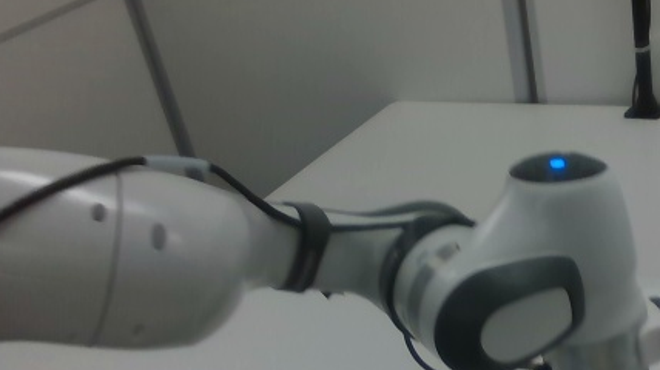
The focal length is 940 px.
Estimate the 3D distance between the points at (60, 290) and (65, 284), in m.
0.004
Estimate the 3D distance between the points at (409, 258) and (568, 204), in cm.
12.0
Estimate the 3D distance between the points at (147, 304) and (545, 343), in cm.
26.8
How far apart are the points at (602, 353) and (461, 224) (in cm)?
14.1
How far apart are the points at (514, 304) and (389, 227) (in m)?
0.135
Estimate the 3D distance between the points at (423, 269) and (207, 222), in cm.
17.2
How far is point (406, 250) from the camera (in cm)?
67.8
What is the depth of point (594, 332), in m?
0.683
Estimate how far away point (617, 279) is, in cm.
66.9
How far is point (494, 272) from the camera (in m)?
0.623
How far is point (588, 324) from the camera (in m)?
0.681
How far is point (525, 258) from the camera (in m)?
0.631
